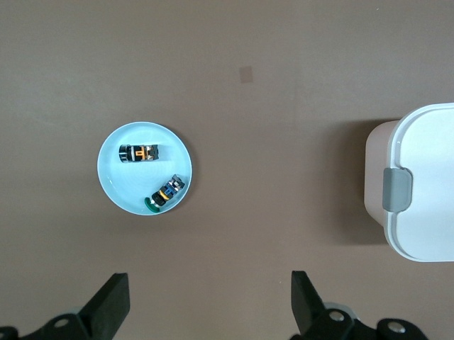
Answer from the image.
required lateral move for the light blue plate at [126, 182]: Left.
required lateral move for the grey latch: Right.
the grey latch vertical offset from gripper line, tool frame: Up: 3.2 centimetres.
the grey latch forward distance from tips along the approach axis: 23.3 centimetres.
